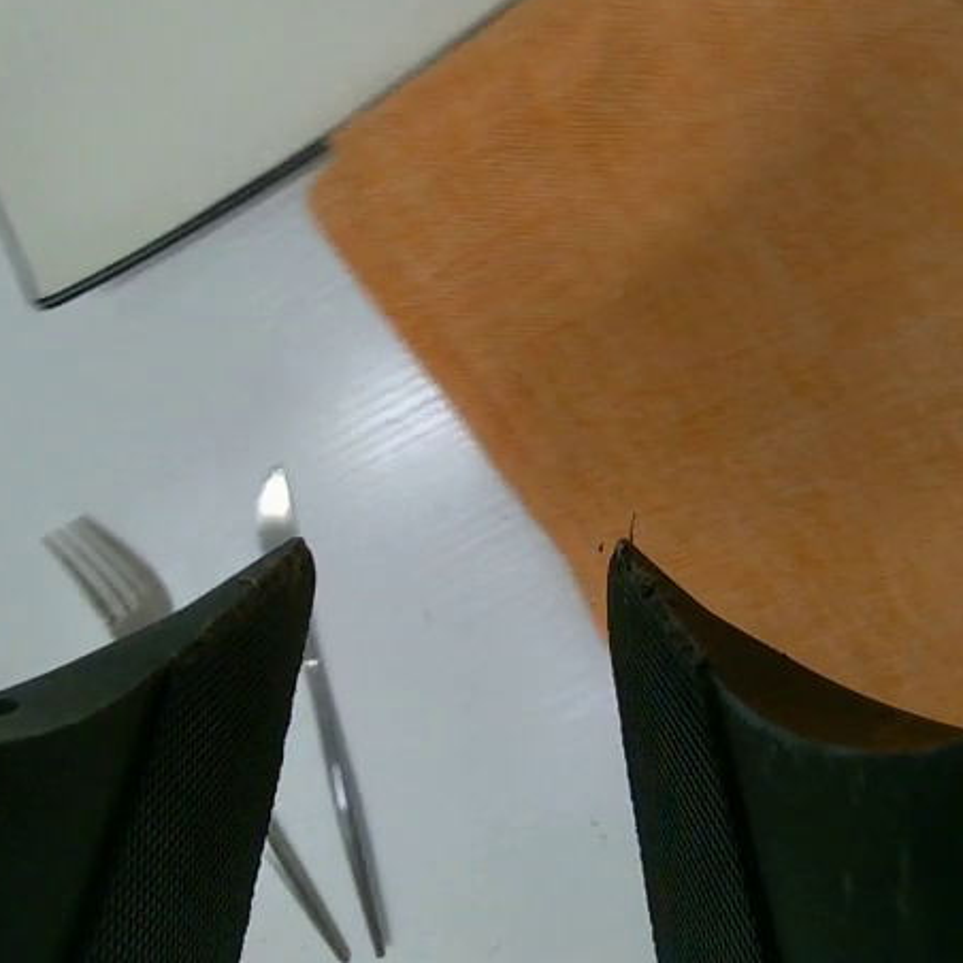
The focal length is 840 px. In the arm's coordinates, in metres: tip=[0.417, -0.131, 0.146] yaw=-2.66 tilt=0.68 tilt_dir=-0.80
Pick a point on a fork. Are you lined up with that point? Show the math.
Fork: pixel (126, 591)
Going straight down, the gripper lands at: (552, 430)
Gap right in the image ≈ -0.170 m
Gap up in the image ≈ -0.077 m
Image right, in the arm's axes = (cos(yaw), sin(yaw)) = (cos(-2.66), sin(-2.66)) = (-0.886, -0.463)
Image up, in the arm's axes = (-sin(yaw), cos(yaw)) = (0.463, -0.886)
Move = gap right × image right + gap up × image up = -0.170 × (-0.886, -0.463) + (-0.077) × (0.463, -0.886) = (0.115, 0.147) m
Target = tip + move = (0.417, -0.131) + (0.115, 0.147) = (0.532, 0.016) m
Distance to move = √(0.115² + 0.147²) = 0.187 m
Lined up (within 0.02 m)? 0.187 ≥ 0.02, so no
